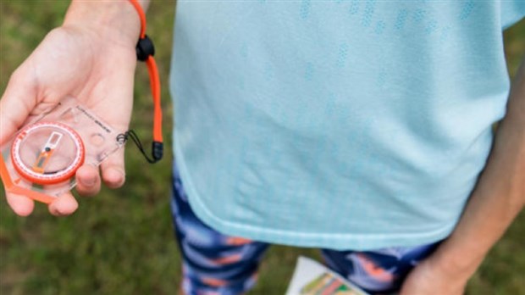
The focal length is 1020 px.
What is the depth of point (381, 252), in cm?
80.6
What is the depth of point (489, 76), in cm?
69.0
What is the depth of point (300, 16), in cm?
66.2
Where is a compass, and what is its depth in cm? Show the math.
Pixel: (47, 153)
Opposite edges: (11, 155), (85, 150)
Span in pixels = √((85 - 11)² + (155 - 150)²) = 74 px
Real span ≈ 5.2 cm
Distance = focal length · real span / span in pixels = 1020 · 5.2 / 74 = 71.7 cm
